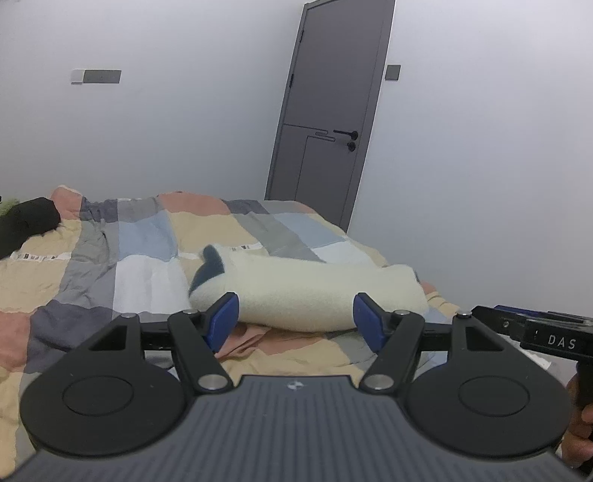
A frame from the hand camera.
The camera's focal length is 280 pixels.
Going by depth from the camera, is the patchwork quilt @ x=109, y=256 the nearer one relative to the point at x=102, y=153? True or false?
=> true
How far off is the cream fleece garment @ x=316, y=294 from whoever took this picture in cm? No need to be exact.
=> approx. 45 centimetres
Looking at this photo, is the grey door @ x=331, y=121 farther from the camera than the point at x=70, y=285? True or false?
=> true
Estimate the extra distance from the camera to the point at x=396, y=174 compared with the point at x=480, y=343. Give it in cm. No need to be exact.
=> approx. 117 centimetres
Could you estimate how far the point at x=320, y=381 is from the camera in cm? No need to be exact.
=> approx. 6 centimetres
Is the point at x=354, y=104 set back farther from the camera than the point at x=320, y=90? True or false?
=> false
